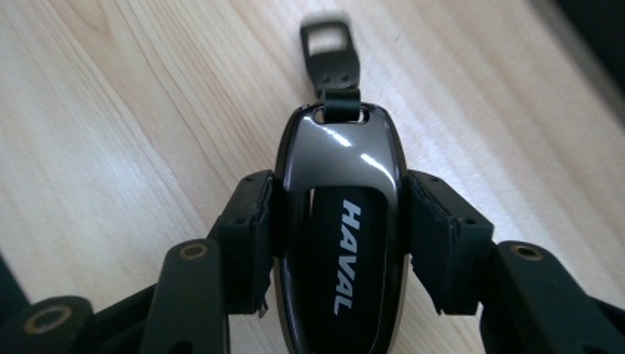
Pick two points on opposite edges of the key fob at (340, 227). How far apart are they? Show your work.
Actual size ≈ 3.6 cm
Opposite edges: (276, 227), (403, 227)
Size in the image = 403 - 276 = 127 px
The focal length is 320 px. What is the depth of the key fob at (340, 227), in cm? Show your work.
Distance = focal length * actual size / size in the image = 320 * 3.6 / 127 = 9.1 cm
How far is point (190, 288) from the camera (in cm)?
5.8
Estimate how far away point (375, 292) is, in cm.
9.0
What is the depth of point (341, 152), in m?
0.091
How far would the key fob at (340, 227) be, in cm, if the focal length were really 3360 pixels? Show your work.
Distance = focal length * actual size / size in the image = 3360 * 3.6 / 127 = 95.2 cm
